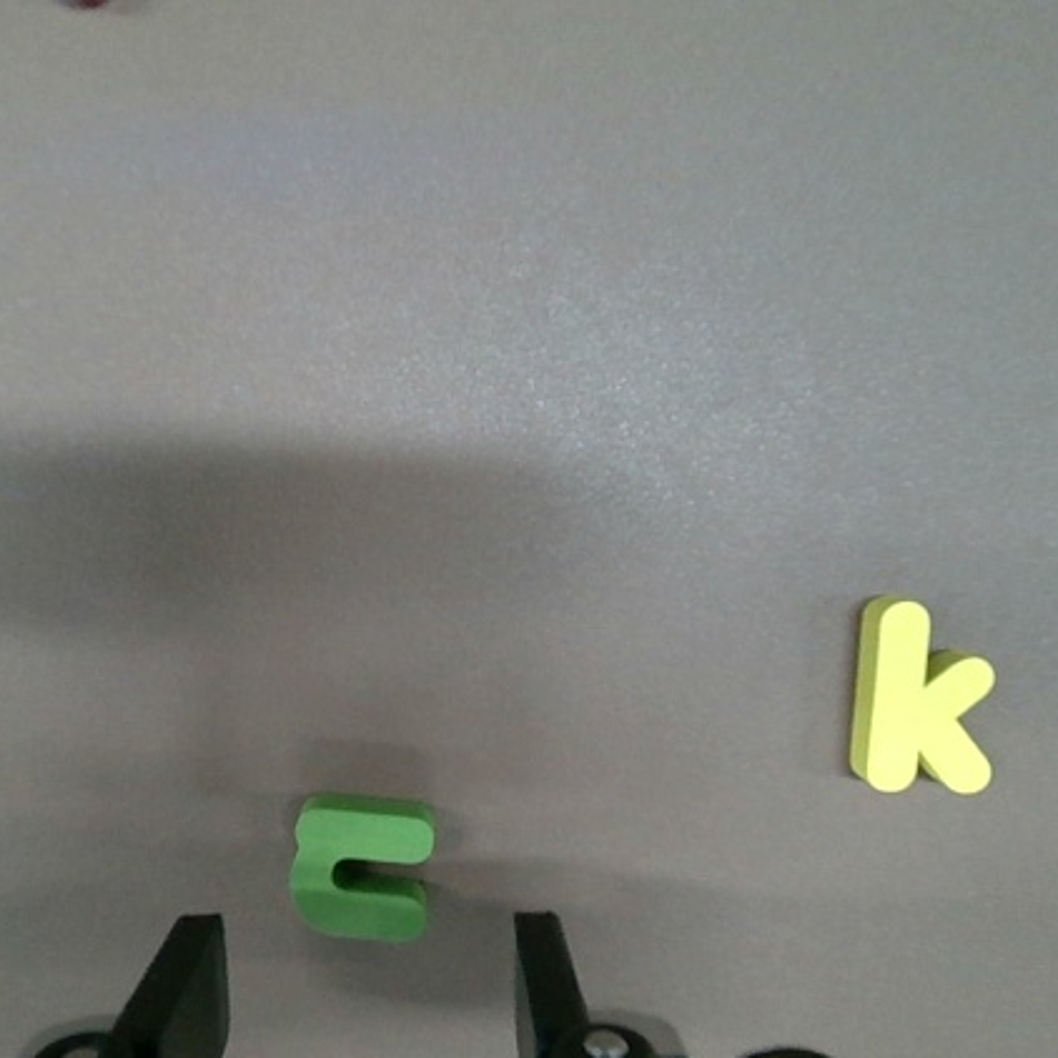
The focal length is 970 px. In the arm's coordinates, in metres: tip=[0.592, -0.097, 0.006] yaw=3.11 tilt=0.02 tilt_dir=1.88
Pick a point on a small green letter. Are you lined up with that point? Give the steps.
Small green letter: pixel (344, 828)
Spot straight below the gripper: (368, 943)
Error right in the picture ~ -0.004 m
Error up in the picture ~ 0.021 m
Picture right, in the arm's axes = (cos(yaw), sin(yaw)) = (cos(3.11), sin(3.11)) = (-1.000, 0.032)
Picture up, in the arm's axes = (-sin(yaw), cos(yaw)) = (-0.032, -1.000)
Move = error right * picture right + error up * picture up = -0.004 * (-1.000, 0.032) + 0.021 * (-0.032, -1.000) = (0.003, -0.021) m
Target = tip + move = (0.592, -0.097) + (0.003, -0.021) = (0.595, -0.118) m
Distance to move = sqrt(0.003**2 + (-0.021)**2) = 0.021 m
Lined up (within 0.02 m)? 0.021 >= 0.02, so no
